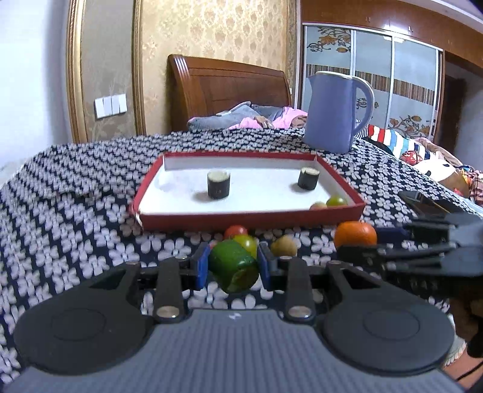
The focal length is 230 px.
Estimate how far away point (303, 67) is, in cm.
312.5
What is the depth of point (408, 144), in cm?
138.9
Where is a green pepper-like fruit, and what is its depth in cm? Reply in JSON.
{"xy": [231, 266], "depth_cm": 11.8}
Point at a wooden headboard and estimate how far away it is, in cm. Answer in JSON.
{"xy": [229, 90], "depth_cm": 153.3}
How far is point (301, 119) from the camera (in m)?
1.772
